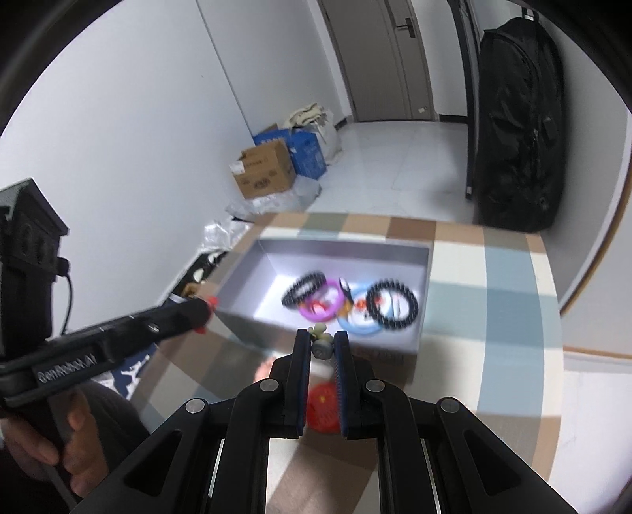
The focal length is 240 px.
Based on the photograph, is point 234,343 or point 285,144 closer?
point 234,343

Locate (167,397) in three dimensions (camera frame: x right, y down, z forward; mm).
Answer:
(-177, 140, 210)

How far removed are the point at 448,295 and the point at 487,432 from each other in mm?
185

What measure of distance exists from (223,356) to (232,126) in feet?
4.07

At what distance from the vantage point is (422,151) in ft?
4.50

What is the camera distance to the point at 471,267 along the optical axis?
227mm

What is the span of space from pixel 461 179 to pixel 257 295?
1.25m

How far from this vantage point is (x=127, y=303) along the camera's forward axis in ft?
2.50

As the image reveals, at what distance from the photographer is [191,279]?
0.96 metres

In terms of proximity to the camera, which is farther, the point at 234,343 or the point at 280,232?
the point at 280,232

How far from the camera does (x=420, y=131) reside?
1650 mm

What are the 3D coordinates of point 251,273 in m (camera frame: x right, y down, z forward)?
(-0.077, -0.001, 0.254)

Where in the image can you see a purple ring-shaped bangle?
[320, 316]

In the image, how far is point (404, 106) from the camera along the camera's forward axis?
5.976 ft

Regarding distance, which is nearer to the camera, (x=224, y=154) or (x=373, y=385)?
(x=373, y=385)

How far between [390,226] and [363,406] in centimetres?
26.7

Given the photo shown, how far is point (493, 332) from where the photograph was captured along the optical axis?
17.4cm

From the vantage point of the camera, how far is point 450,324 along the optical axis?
19.5 cm
